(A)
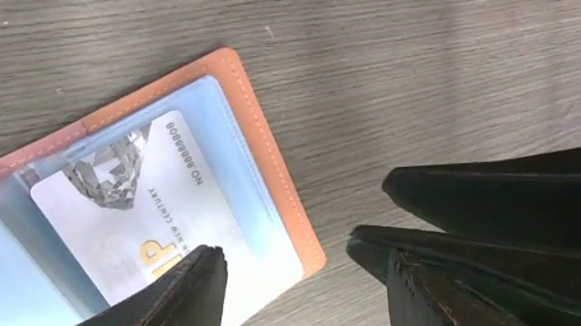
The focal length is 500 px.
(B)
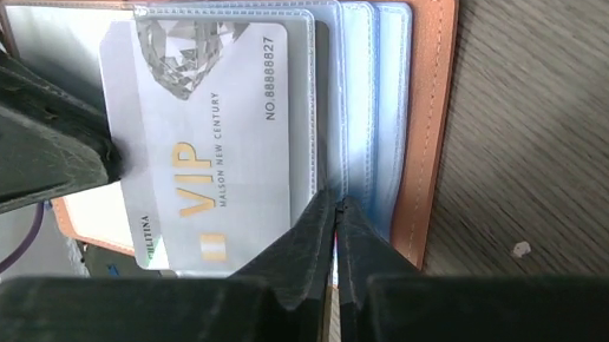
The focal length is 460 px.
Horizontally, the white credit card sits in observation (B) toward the left.
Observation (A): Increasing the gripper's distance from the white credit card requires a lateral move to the right.
